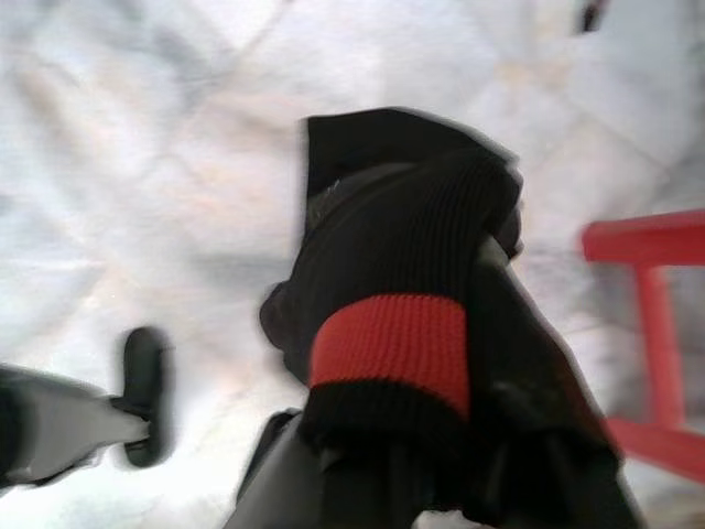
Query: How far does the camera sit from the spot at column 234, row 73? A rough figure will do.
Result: About 695 mm.
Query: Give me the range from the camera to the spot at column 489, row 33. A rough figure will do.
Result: About 716 mm.
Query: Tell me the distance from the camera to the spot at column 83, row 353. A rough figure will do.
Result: About 660 mm.
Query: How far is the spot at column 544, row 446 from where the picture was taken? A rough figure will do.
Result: About 74 mm.
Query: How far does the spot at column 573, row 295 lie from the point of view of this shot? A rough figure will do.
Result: About 696 mm.
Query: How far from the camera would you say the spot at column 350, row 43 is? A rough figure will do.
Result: About 706 mm.
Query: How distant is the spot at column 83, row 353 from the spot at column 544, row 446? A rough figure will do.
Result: About 735 mm.
